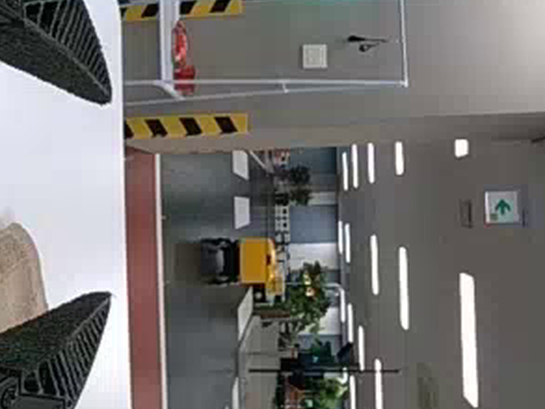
camera range to the surface at (315, 125) - 2.09 m
the surface at (395, 179) range from camera - 6.73 m
spatial distance the surface at (346, 21) to the surface at (484, 2) - 0.69 m
nearest to cam (the surface at (136, 144)|the surface at (335, 75)) - the surface at (335, 75)
proximity winner the surface at (346, 21) vs the surface at (426, 264) - the surface at (346, 21)
the surface at (484, 2) camera distance - 2.00 m
3D dist the surface at (315, 125) to the surface at (136, 144) - 1.14 m
